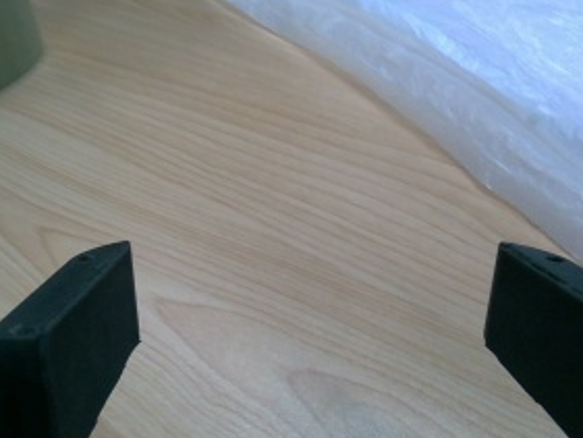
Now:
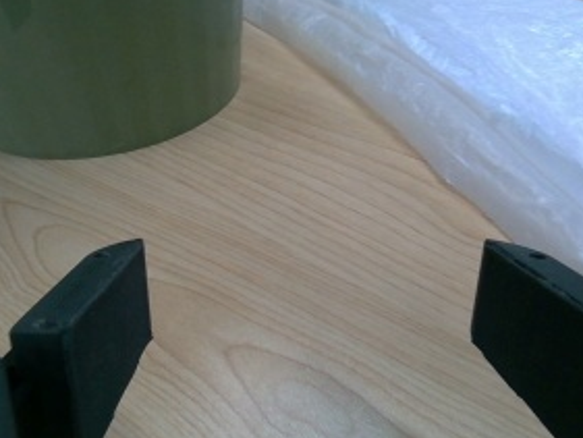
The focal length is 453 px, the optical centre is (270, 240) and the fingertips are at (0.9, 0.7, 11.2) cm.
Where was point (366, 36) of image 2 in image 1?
[388, 38]
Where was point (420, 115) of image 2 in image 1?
[454, 120]
